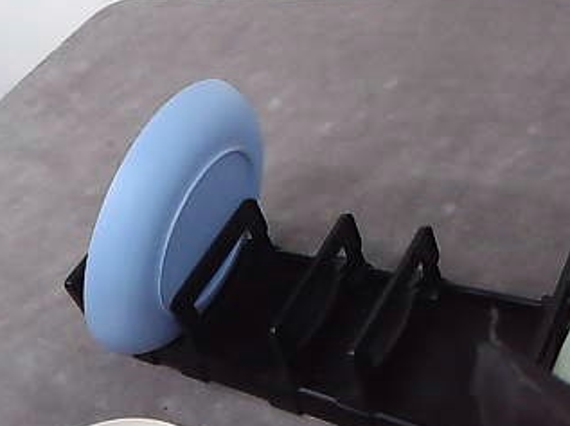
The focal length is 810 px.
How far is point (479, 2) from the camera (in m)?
0.794
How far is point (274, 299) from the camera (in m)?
0.588
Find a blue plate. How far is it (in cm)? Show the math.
Location: (191, 166)
Endpoints: (96, 339), (239, 94)
Apparent span = √((239 − 96)² + (339 − 94)²) = 284 px
Real span ≈ 18.5 cm
Distance from the camera = focal length × real span / apparent span = 810 × 18.5 / 284 = 52.8 cm
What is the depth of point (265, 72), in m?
0.855
